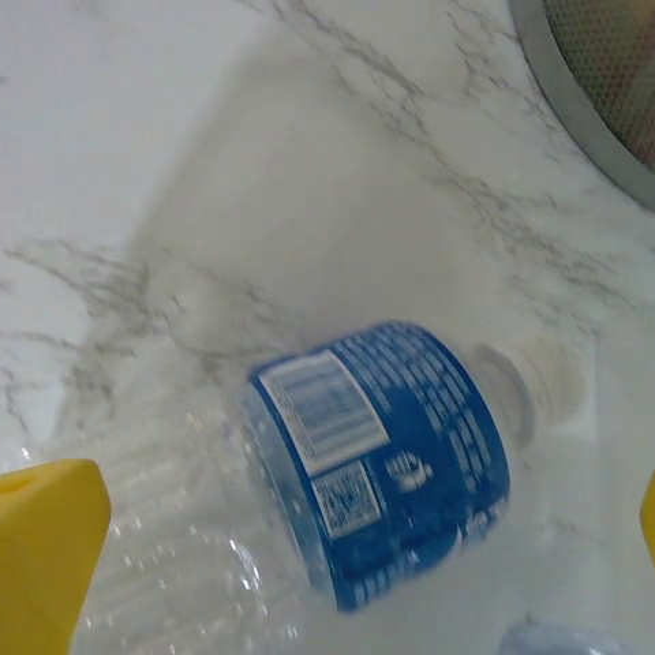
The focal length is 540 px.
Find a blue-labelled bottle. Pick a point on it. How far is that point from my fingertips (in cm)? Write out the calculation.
Where the fingertips would meet: pixel (374, 491), depth ≈ 9.5 cm
Blue-labelled bottle: pixel (378, 464), depth ≈ 11.2 cm
Forward = object depth - fingertip depth = 11.2 - 9.5 = 1.7 cm
Right of the fingertips ≈ 0.1 cm
Down from the fingertips ≈ -0.1 cm
Total distance = sqrt(forward^2 + right^2 + down^2) = sqrt(1.7^2 + 0.1^2 + (-0.1)^2) = 1.7 cm
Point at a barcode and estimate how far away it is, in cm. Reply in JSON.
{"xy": [324, 405], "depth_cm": 11.8}
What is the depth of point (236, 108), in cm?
17.9
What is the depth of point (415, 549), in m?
0.11
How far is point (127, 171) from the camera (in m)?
0.16
